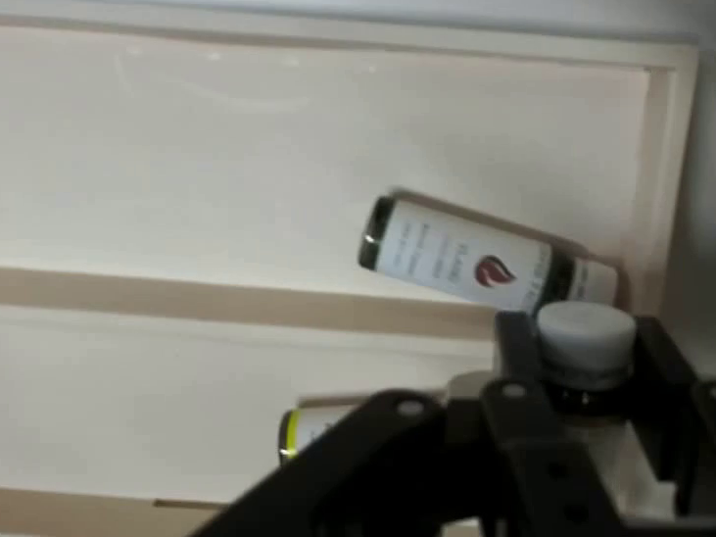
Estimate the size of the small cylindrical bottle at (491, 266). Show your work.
Actual size ≈ 7.8 cm
Edge pixels: (366, 227), (610, 303)
Size in pixels = √((610 − 366)² + (303 − 227)²) = 256 px
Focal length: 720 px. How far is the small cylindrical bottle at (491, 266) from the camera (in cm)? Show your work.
Distance = focal length × actual size / size in pixels = 720 × 7.8 / 256 = 21.9 cm
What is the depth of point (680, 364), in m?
0.142
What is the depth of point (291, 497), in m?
0.098
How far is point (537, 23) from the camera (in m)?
0.217
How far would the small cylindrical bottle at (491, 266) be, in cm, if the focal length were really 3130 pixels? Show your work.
Distance = focal length × actual size / size in pixels = 3130 × 7.8 / 256 = 95.4 cm
